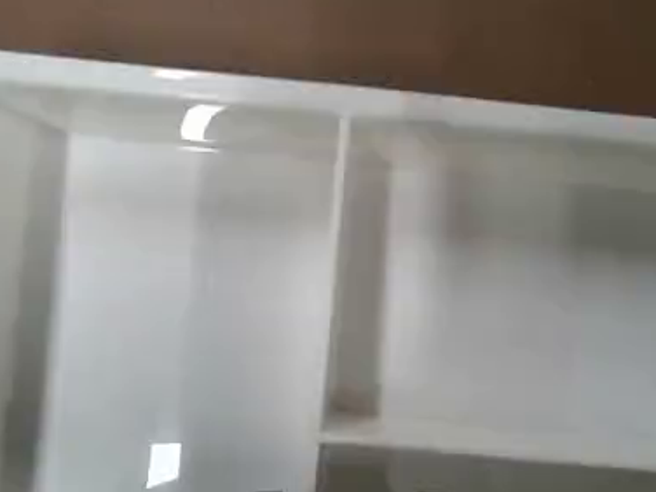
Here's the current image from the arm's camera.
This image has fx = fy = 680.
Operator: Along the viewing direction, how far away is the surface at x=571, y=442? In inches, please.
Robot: about 6.3 in
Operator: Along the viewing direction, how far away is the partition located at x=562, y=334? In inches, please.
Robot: about 6.5 in
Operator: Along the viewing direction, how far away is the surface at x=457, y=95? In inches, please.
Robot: about 6.9 in
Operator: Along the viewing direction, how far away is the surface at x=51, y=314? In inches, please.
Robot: about 6.8 in
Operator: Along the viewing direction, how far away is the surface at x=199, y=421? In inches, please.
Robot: about 6.6 in
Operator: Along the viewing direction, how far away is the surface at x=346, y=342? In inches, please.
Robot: about 6.6 in
